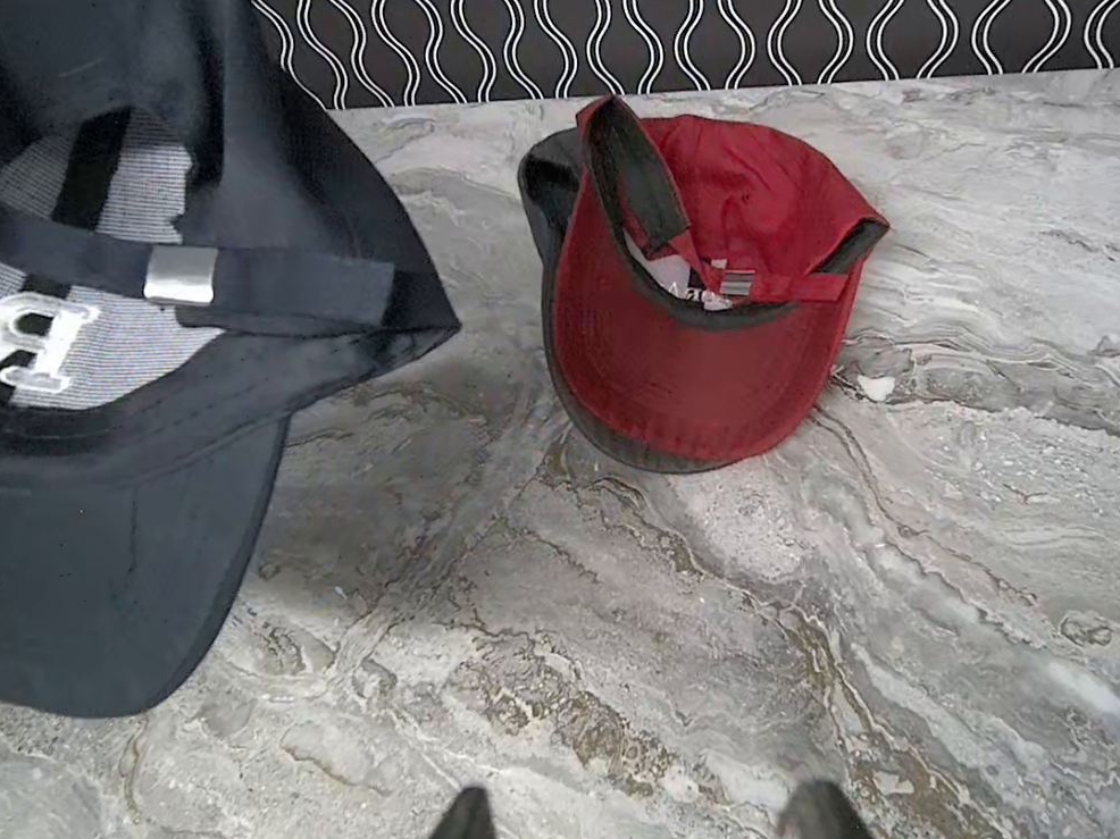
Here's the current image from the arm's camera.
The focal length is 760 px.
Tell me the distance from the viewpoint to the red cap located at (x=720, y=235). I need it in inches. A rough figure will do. about 20in
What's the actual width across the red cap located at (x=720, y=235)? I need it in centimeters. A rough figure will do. about 17cm
